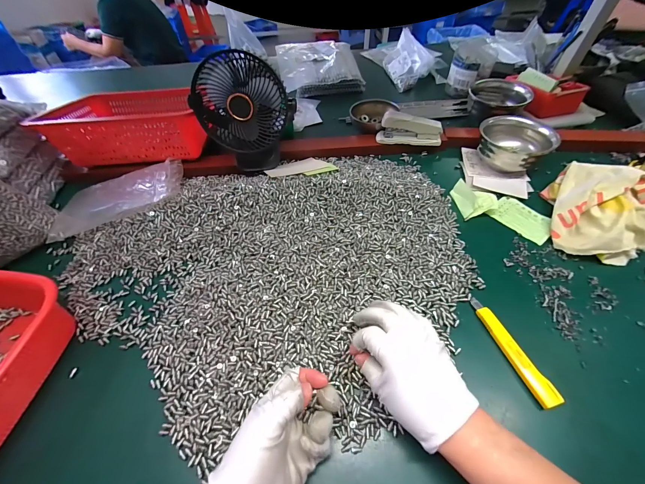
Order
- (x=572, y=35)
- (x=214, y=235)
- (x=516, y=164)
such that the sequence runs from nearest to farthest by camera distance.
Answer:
1. (x=214, y=235)
2. (x=516, y=164)
3. (x=572, y=35)

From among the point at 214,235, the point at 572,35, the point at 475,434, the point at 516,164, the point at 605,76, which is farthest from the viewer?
the point at 605,76

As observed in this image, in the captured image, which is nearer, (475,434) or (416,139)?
(475,434)

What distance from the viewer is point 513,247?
0.418 m

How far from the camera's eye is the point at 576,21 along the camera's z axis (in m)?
0.601

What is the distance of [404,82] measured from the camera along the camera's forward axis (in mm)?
763

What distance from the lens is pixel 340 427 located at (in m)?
0.282

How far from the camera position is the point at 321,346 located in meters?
0.329

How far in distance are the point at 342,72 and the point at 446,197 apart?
0.491 metres

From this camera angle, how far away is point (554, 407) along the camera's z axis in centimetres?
28.3

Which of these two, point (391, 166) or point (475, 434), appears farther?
point (391, 166)

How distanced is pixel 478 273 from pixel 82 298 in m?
0.558

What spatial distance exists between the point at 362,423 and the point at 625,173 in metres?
0.491

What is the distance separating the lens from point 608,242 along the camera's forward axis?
0.373 m

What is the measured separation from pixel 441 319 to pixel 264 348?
0.222 m

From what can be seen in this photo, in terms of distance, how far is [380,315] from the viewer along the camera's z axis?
0.291 meters

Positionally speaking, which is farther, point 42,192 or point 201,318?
point 42,192

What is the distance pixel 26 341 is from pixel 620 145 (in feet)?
3.253

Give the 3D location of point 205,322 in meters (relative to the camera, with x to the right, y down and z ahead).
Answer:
(-0.148, 0.102, 0.349)

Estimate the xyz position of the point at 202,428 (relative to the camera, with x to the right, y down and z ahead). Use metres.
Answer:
(-0.123, 0.192, 0.283)

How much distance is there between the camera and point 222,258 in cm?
42.4

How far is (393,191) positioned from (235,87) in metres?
0.305

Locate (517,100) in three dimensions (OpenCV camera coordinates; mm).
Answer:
(423, -306, 600)
